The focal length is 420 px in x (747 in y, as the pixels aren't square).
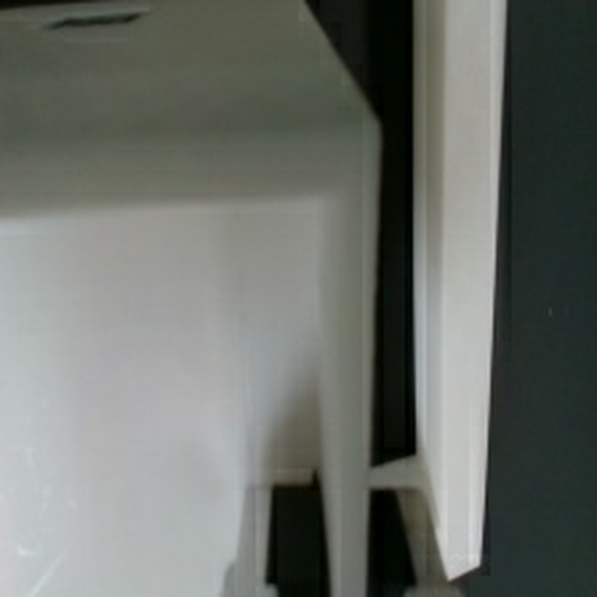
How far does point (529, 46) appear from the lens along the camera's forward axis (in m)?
0.170

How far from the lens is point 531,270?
19.4 centimetres

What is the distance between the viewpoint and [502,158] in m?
0.180

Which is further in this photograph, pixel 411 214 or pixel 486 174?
pixel 411 214

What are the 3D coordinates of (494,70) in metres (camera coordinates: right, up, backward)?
(0.064, 0.042, -0.141)

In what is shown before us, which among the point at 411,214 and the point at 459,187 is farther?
the point at 411,214

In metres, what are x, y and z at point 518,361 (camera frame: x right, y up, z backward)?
(0.105, -0.018, -0.205)

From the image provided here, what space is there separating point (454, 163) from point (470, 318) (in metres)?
0.036

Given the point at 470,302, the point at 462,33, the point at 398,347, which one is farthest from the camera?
the point at 398,347

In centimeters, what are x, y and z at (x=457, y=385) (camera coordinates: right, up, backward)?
(6.2, -2.1, -17.0)

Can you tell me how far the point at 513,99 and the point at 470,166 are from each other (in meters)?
0.043

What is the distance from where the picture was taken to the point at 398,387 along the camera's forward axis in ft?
0.659

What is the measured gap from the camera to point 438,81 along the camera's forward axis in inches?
5.72

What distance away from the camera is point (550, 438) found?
21.8cm

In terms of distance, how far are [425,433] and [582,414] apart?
89 millimetres

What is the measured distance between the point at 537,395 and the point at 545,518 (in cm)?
4.7

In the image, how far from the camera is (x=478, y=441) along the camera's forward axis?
17.7 cm

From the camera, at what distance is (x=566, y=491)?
228 mm

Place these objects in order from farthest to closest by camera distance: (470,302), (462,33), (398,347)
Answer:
(398,347)
(470,302)
(462,33)

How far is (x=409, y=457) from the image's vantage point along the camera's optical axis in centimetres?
21.0

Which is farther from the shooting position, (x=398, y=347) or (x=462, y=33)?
(x=398, y=347)

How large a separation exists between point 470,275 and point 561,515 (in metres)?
0.129

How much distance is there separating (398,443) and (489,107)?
0.102 meters
